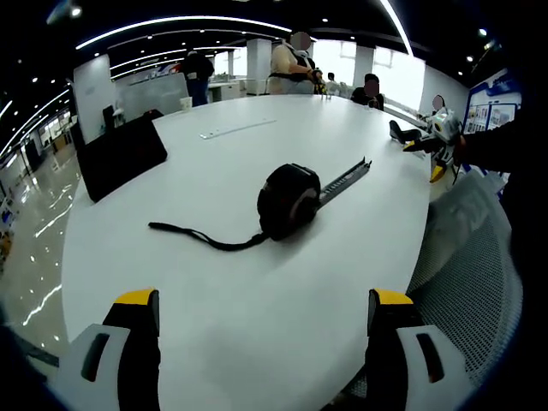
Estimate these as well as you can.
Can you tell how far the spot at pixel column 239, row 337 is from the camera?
I'd estimate 14.4 centimetres.
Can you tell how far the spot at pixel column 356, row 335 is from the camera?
I'd estimate 14.4 centimetres.
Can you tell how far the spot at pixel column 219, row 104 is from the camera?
I'd estimate 92.9 centimetres.
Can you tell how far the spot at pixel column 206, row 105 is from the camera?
I'd estimate 94.1 centimetres.
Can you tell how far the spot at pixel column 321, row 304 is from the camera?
I'd estimate 17.4 centimetres.
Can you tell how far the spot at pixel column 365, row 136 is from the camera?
I'd estimate 61.4 centimetres.
